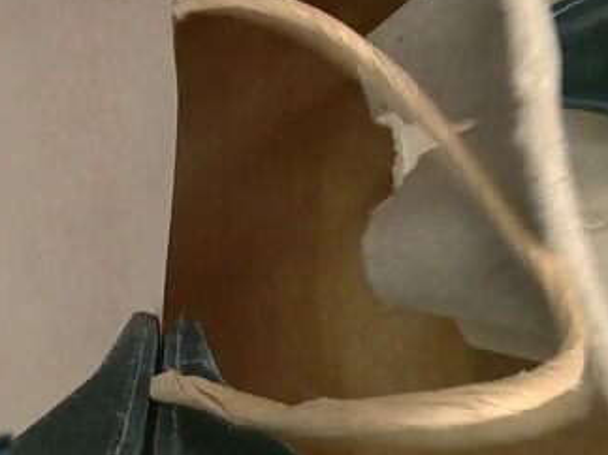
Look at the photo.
Pixel (x=456, y=64) has a depth from the camera of 137 mm.
Pixel (x=543, y=21) has a depth from the camera of 119 mm.
Pixel (x=420, y=224) has a depth from the camera of 138 mm.
Pixel (x=136, y=390) has a depth from the camera of 99 mm.
Pixel (x=426, y=190) has a depth from the camera of 137 mm.
Pixel (x=569, y=266) has a depth from the camera of 115 mm.
From the lens, pixel (x=578, y=294) is about 116 mm away.
The real-world distance between pixel (x=578, y=294) and pixel (x=136, y=390) is approximately 67 mm.
